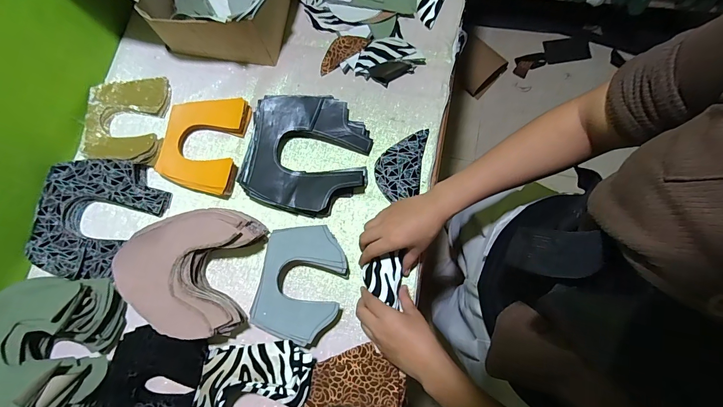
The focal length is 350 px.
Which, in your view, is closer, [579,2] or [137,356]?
[137,356]

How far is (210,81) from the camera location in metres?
0.613

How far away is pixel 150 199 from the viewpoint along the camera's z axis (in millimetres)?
545

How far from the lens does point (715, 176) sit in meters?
0.186

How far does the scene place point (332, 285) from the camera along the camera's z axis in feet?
1.708

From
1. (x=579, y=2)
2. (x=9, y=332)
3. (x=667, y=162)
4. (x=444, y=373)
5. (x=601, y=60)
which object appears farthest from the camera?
(x=601, y=60)

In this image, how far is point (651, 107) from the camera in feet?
0.908

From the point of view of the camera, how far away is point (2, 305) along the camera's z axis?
0.474m

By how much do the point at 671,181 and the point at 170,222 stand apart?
54.4 cm

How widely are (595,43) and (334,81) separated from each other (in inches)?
48.26

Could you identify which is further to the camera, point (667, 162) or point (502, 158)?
point (502, 158)

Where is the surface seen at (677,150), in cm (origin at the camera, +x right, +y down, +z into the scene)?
(19.1, -3.2, 21.0)

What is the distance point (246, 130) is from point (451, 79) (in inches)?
13.75

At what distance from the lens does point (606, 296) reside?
0.732 feet

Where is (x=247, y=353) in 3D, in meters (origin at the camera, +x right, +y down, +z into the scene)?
(-0.152, 0.201, 0.464)

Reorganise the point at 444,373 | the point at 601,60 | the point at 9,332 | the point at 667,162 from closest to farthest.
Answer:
the point at 667,162 → the point at 444,373 → the point at 9,332 → the point at 601,60

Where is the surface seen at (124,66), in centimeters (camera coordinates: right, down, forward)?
(-42.4, -24.5, 62.0)

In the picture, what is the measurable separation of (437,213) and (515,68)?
1124mm

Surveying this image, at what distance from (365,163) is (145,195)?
349 mm

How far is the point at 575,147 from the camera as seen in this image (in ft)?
1.215

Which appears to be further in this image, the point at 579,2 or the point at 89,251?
the point at 579,2

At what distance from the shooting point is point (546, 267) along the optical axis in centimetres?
26.9

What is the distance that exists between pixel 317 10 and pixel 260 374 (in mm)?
593
